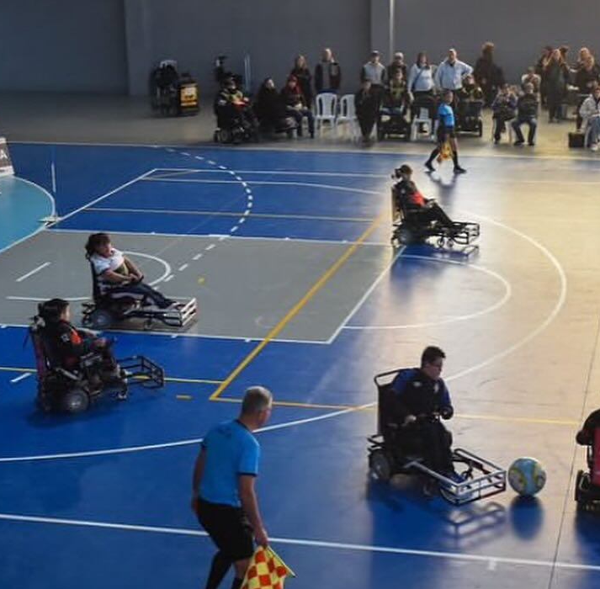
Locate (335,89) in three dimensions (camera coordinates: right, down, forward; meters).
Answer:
(0.90, -5.18, 35.61)

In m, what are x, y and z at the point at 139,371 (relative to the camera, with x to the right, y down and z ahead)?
(-1.81, 0.87, 15.85)

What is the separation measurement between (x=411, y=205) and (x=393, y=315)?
3.96 m

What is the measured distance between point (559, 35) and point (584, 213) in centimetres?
1446

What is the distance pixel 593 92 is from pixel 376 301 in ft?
45.0

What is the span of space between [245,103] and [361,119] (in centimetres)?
270

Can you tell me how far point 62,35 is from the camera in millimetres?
40821

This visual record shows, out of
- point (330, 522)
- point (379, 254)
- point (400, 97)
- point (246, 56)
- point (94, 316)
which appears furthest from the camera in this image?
point (246, 56)

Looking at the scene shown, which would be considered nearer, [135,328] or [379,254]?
[135,328]

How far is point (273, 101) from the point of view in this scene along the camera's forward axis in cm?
3204

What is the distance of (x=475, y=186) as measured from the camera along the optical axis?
1037 inches

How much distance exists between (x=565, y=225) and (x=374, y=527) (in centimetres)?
1203

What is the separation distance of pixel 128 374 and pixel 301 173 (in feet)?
41.9

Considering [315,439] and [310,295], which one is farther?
[310,295]

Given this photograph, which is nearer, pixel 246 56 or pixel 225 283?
pixel 225 283

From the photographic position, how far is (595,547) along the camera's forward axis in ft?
38.2

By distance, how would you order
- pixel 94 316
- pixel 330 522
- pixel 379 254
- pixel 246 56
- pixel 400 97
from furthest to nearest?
pixel 246 56 > pixel 400 97 > pixel 379 254 > pixel 94 316 > pixel 330 522

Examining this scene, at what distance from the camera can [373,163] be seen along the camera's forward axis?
28.9 m

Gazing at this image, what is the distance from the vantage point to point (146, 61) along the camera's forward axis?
3992cm

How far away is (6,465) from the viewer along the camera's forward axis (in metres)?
13.7

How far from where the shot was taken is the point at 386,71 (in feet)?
110

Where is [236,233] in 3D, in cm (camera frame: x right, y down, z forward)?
(-104, -99, 2296)

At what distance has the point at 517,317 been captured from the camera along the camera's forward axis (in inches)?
710
